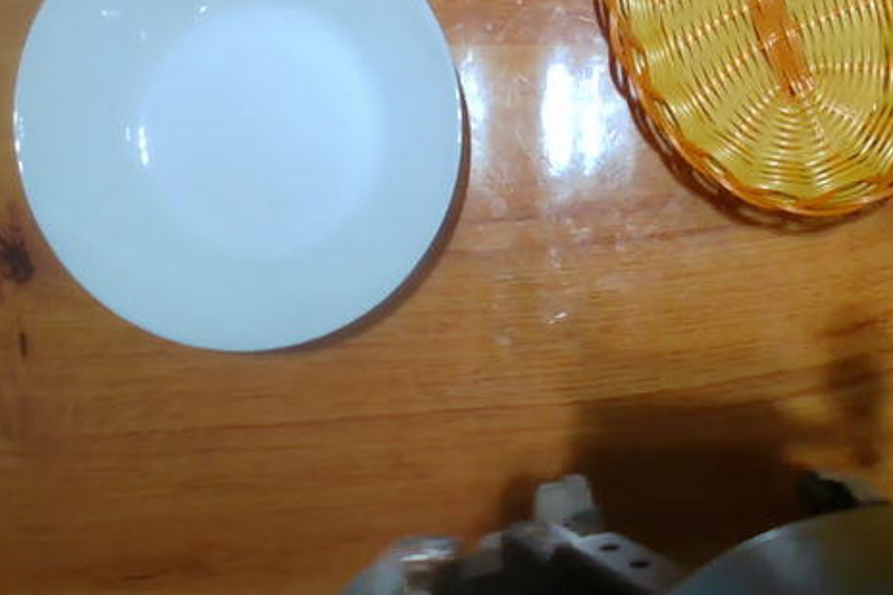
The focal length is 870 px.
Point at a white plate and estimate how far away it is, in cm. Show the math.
Location: (237, 108)
Opposite edges: (16, 148), (460, 148)
Size in pixels = 460 - 16 = 444 px
True size ≈ 20.4 cm
Depth = focal length * true size / size in pixels = 870 * 20.4 / 444 = 40.0 cm
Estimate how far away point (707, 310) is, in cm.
42.5
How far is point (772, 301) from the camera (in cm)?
42.4
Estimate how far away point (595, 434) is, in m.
0.431
